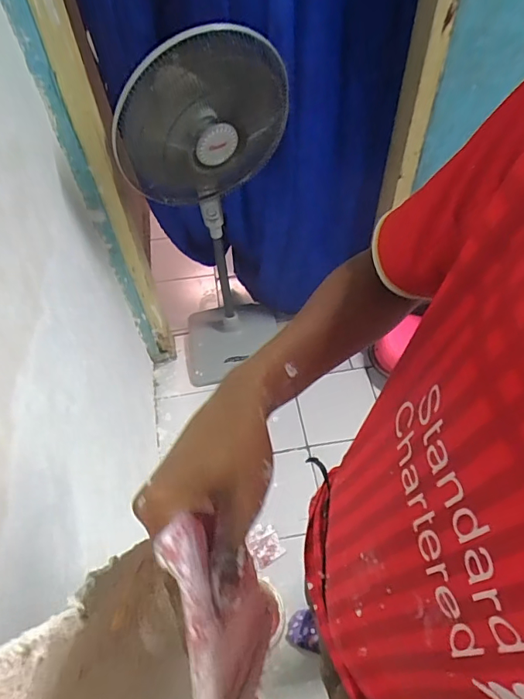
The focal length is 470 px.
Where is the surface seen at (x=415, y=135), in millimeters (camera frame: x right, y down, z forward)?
(415, -580, 1299)

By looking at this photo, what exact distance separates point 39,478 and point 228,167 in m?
0.84

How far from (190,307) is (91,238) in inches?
33.78

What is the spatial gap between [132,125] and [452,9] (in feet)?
2.46

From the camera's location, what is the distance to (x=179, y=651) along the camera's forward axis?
1.148ft

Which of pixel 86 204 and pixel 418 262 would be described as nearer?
pixel 418 262

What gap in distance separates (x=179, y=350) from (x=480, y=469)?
5.570ft

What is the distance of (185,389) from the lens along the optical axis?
1.83 meters

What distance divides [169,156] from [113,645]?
0.97 m

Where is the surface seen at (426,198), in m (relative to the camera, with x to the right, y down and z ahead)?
(0.123, -0.113, 0.358)

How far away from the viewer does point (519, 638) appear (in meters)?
0.23

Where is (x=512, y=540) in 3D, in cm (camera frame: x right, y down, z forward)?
(13.1, 10.0, 24.3)

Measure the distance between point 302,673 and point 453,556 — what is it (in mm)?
1195

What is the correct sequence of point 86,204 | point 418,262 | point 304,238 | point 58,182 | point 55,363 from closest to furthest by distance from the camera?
point 418,262 < point 55,363 < point 58,182 < point 86,204 < point 304,238

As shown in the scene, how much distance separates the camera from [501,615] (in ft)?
0.80

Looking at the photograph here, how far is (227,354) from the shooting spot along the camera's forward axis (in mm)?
1839

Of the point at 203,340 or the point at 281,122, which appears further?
the point at 203,340

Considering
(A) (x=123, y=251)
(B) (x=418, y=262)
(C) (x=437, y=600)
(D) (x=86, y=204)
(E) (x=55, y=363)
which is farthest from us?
(A) (x=123, y=251)

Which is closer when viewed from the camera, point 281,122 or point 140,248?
point 281,122

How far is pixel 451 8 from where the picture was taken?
1067 mm

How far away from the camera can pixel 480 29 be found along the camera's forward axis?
1.16 metres

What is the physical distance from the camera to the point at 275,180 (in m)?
1.43

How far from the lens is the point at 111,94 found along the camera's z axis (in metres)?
1.24
